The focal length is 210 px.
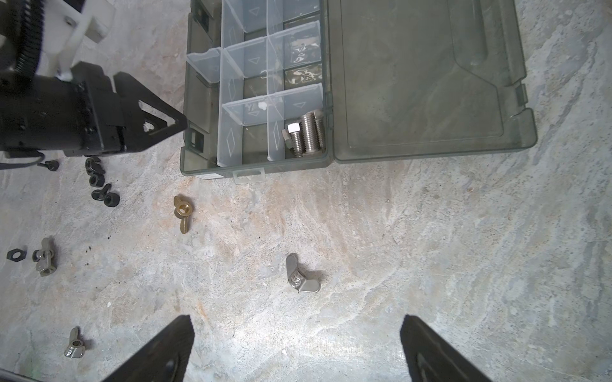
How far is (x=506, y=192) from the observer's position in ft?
0.737

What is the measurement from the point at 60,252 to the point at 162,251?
0.243 metres

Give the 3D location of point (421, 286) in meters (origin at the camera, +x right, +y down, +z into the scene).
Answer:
(0.138, 0.084, 0.235)

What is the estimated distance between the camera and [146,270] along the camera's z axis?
13.38 inches

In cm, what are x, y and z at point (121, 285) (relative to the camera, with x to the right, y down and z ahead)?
(-28.5, 12.4, 35.0)

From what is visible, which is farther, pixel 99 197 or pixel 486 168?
pixel 99 197

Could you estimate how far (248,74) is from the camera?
32.3 centimetres

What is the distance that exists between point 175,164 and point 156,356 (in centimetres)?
33.4

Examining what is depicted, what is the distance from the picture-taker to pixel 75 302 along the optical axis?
14.73 inches

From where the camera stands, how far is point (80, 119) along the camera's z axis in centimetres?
19.6

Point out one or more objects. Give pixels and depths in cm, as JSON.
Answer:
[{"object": "silver wing nut", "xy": [298, 277], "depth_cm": 25.8}, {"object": "tabletop", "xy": [397, 248], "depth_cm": 24.6}, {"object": "brass wing nut", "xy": [182, 213], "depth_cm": 31.1}, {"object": "lid", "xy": [431, 82], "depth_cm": 25.6}, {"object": "organizer box", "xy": [258, 167], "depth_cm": 25.5}, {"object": "black nuts", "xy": [98, 182], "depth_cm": 38.1}]

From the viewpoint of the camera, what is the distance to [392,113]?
10.39 inches

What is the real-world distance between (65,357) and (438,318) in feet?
1.907

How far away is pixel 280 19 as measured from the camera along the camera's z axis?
31.2 cm

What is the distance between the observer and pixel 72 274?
0.384 metres

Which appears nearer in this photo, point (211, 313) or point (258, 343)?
point (258, 343)

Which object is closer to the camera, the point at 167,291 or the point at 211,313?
the point at 211,313

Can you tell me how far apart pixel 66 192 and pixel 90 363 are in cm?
29.4
